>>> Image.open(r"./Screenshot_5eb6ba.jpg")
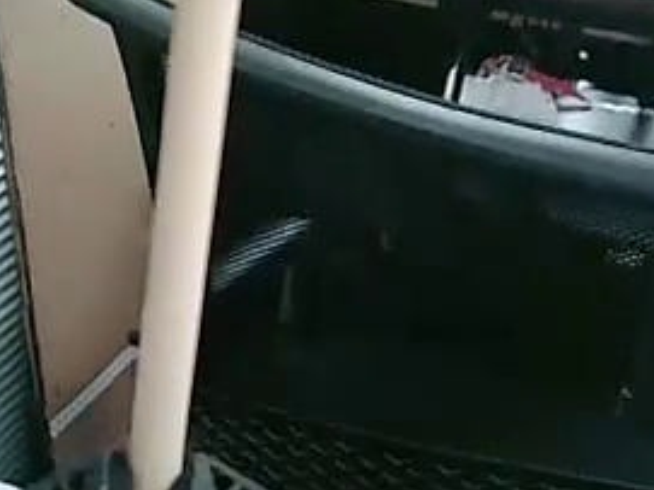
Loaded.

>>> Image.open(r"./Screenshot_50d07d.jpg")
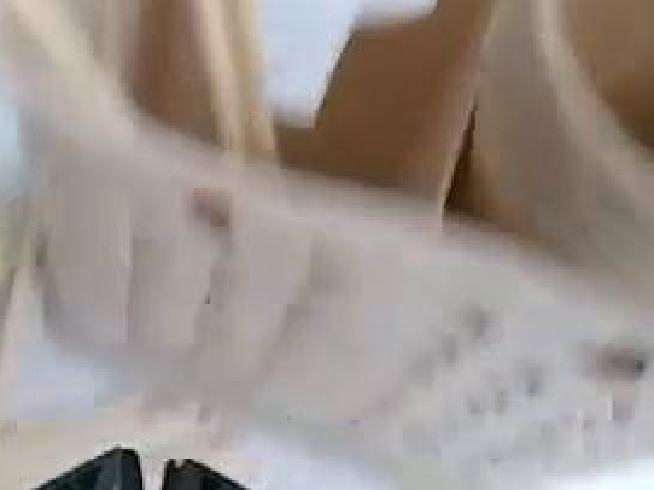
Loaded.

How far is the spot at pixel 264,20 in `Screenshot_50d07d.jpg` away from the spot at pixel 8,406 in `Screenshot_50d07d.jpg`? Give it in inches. Approx. 5.9 inches.
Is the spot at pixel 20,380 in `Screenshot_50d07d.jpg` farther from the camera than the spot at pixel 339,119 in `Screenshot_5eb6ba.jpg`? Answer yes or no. No.
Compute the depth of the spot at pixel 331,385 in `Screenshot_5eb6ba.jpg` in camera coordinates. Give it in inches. Approx. 28.8 inches.
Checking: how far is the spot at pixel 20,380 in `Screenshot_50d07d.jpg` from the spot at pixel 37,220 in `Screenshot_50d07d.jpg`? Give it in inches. Approx. 1.9 inches.
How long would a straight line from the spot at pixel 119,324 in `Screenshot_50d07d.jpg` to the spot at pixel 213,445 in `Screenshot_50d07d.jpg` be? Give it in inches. Approx. 1.9 inches.
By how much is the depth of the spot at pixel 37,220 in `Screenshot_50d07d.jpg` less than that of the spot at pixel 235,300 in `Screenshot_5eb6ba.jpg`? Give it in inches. 15.9 inches.
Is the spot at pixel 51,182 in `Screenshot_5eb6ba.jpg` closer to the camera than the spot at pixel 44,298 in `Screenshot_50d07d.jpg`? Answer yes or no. No.
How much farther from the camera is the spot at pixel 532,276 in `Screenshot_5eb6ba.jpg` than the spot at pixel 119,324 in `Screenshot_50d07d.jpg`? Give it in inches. 14.3 inches.
